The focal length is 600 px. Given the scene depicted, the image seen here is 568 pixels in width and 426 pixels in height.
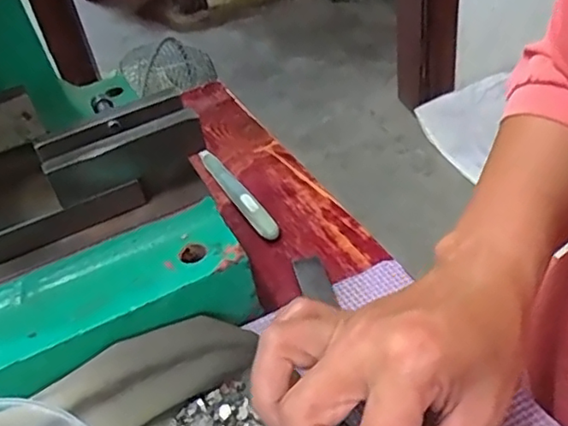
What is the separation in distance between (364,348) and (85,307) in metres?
0.153

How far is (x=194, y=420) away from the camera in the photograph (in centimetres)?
29.2

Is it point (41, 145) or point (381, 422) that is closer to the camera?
point (381, 422)

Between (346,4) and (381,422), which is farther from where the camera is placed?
(346,4)

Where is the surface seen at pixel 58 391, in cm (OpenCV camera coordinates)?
(-10.9, 8.6, 29.1)

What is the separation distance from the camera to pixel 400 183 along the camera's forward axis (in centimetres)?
153.5

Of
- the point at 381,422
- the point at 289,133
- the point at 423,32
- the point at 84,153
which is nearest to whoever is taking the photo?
the point at 381,422

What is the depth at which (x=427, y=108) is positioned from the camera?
5.355 feet

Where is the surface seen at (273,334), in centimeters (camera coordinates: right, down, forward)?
(-0.4, 5.1, 25.2)

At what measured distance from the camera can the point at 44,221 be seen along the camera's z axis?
1.058ft

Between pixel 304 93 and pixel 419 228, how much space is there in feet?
2.604

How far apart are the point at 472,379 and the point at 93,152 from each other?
213 mm

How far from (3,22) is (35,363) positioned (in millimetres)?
251

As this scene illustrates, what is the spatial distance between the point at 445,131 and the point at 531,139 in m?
1.303

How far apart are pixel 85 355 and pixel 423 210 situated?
1.216m

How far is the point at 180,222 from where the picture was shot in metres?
0.339

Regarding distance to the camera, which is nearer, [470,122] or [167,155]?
[167,155]

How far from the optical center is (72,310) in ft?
1.020

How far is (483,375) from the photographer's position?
23.8 centimetres

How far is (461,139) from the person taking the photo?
1.574 m

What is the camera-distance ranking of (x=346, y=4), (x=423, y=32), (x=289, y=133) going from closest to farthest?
(x=423, y=32)
(x=289, y=133)
(x=346, y=4)

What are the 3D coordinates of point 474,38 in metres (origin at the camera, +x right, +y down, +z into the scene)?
(0.487, -0.447, 1.541)

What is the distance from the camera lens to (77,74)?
1243 millimetres
